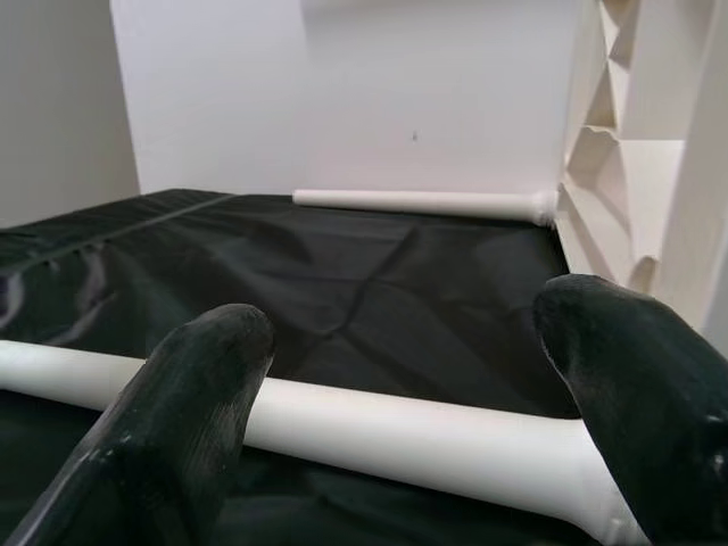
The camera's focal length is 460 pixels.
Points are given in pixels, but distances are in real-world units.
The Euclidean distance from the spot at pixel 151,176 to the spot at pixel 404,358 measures 682 millimetres.
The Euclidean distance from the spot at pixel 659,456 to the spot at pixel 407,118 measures 593 millimetres.
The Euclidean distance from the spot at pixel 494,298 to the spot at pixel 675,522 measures 288 millimetres.
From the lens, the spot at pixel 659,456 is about 63 millimetres away.
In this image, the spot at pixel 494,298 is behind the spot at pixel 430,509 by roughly 190 millimetres.
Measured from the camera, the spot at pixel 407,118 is 611 millimetres away.
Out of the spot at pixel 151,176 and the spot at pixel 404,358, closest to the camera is the spot at pixel 404,358.
